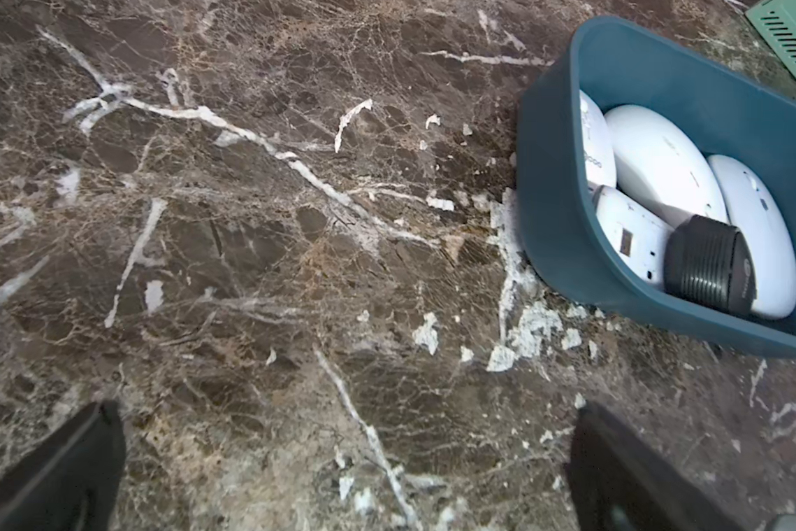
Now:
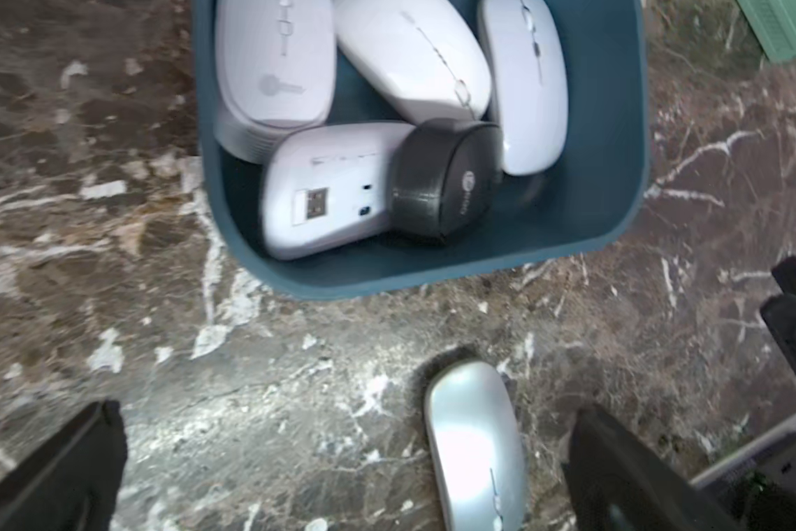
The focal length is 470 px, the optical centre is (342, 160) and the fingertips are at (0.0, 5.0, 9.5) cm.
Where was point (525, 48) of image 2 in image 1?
[753, 201]
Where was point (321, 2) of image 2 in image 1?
[602, 121]
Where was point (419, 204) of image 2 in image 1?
[707, 272]
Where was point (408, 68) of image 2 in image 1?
[667, 181]
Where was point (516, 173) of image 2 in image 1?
[758, 308]
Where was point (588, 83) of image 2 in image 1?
out of view
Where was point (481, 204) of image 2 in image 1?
[751, 300]
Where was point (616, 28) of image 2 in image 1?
out of view
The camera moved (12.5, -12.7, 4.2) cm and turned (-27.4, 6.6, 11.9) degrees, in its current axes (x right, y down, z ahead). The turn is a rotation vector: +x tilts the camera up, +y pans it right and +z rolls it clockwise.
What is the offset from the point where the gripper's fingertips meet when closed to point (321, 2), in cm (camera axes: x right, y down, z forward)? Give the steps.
In image 1: (602, 121)
Lens distortion: small
Without the rotation = (602, 121) rotated by (27.4, -6.6, -11.9) degrees = (538, -183)
Parallax in x = 538 - 321 = 217 px
Pixels from centre = 538 - 342 = 196 px
Depth = (focal length · move right - pixels from centre · move ahead) / parallax = (470 · 12.5 - 196 · 4.2) / 217 = (5875 - 823.2) / 217 = 5051.8 / 217 = 23.3 cm
Right of the camera ≈ -1.0 cm
Down from the camera ≈ -7.3 cm
Offset = (right, down, depth) - fingertips = (-1.0, -7.3, 23.3) - (0.0, 5.0, 9.5) = (-1.0, -12.3, 13.8) cm
If I closed now, would that point be between the fingertips? no
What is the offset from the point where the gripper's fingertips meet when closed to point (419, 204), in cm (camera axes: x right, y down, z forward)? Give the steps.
In image 1: (707, 272)
Lens distortion: small
Without the rotation = (707, 272) rotated by (27.4, -6.6, -11.9) degrees = (630, -26)
Parallax in y = -26 - 204 = -230 px
Pixels from centre = -26 - 160 = -186 px
Depth = (focal length · move down - pixels from centre · move ahead) / parallax = (470 · (-12.7) - (-186) · 4.2) / (-230) = (-5969 - (-781.2)) / (-230) = -5187.8 / (-230) = 22.6 cm
Right of the camera = (x - centre x) · depth / focal length = (419 - 342) · 22.6 / 470 = 3.7 cm
Down from the camera = (y - centre y) · depth / focal length = (204 - 160) · 22.6 / 470 = 2.1 cm
Offset = (right, down, depth) - fingertips = (3.7, 2.1, 22.6) - (0.0, 5.0, 9.5) = (3.7, -2.9, 13.1) cm
If I closed now, would that point be between the fingertips? no
